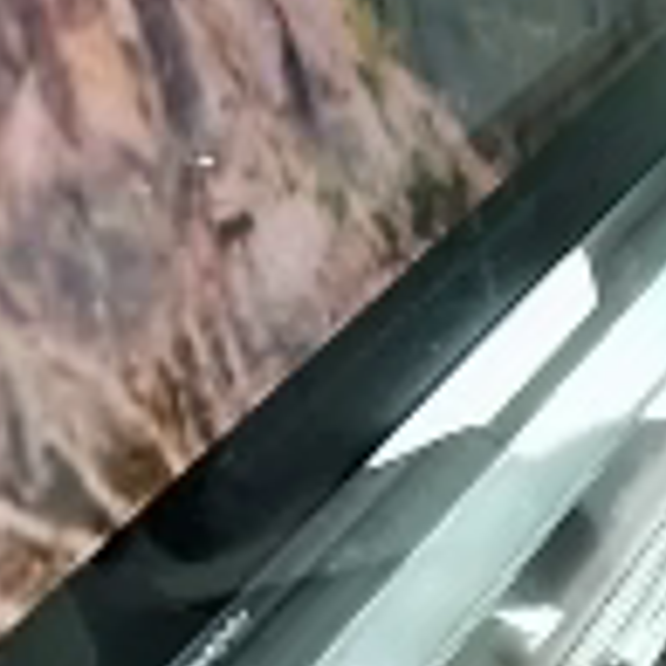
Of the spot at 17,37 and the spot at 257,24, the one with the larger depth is the spot at 257,24.
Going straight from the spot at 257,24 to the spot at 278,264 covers 6.6 cm.
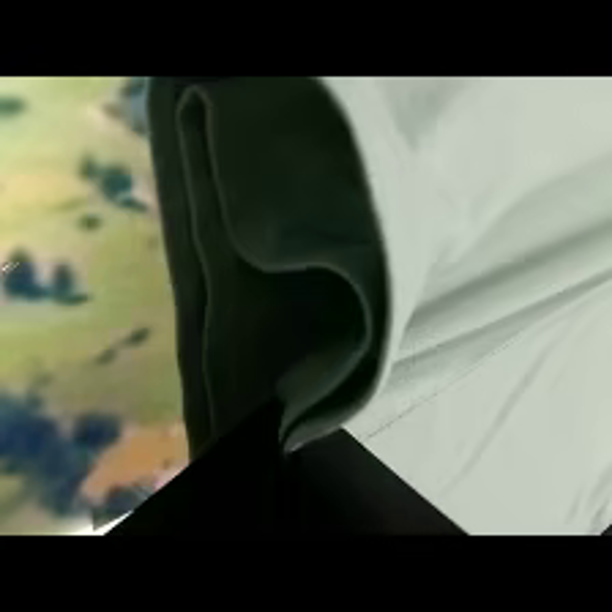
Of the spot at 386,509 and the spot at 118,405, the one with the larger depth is the spot at 118,405.
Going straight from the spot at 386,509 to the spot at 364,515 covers 0.4 cm.
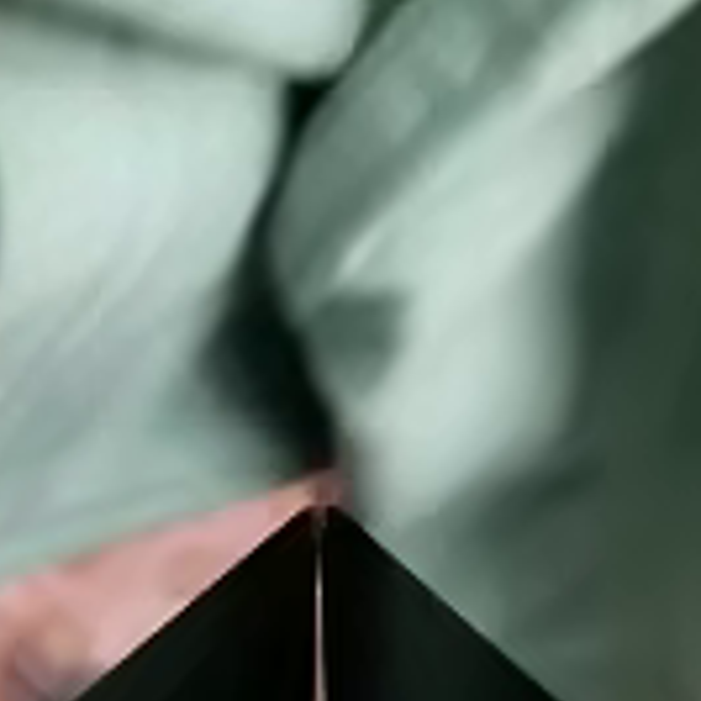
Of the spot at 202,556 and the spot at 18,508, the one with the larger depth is the spot at 202,556.
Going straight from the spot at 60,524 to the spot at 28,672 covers 1.8 cm.
